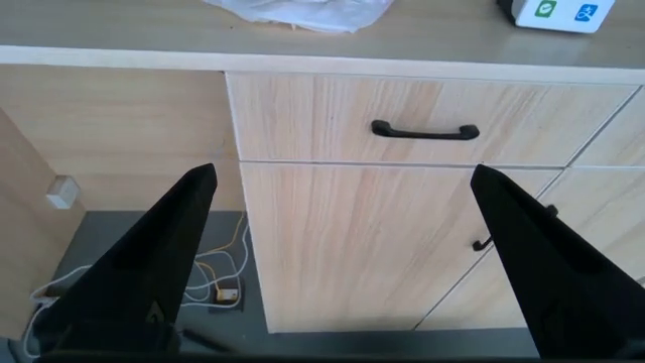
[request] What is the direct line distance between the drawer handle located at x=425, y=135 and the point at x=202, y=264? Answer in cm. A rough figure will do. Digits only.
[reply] 98
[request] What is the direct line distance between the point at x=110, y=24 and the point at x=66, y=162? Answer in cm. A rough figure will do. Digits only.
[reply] 93
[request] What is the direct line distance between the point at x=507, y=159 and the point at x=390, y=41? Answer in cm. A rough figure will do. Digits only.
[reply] 23
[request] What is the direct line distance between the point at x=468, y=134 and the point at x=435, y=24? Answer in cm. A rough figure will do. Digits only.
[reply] 13
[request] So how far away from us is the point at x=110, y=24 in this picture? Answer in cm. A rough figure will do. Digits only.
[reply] 33
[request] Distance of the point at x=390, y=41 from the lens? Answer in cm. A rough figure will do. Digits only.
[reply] 35
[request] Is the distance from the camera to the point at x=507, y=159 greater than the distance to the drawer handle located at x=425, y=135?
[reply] yep
